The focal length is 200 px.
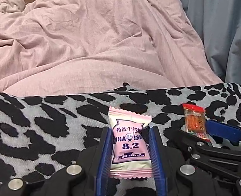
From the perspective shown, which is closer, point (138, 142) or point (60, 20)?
point (138, 142)

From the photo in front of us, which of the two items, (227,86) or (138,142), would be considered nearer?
(138,142)

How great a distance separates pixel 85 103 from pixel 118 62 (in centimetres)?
29.9

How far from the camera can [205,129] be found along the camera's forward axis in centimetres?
24.1

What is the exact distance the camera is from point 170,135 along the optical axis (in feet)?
0.747

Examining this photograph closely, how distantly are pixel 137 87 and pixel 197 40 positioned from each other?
0.487m

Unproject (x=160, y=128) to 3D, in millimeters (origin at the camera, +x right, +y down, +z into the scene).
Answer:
(49, 38, 233)

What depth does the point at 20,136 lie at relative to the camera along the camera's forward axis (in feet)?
0.581

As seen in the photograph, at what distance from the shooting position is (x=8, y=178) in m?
0.146

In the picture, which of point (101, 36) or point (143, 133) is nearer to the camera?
point (143, 133)

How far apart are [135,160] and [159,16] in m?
0.777

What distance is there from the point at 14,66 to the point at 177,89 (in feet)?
1.326

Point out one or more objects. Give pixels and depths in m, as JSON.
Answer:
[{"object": "pink duvet", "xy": [68, 38], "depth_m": 0.607}]

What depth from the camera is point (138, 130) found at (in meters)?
0.124

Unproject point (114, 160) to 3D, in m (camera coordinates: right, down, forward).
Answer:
(-0.004, 0.039, 0.119)

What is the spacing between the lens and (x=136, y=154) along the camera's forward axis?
0.118 metres

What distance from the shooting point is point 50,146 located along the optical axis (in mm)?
181

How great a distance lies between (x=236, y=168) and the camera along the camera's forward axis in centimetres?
12.2
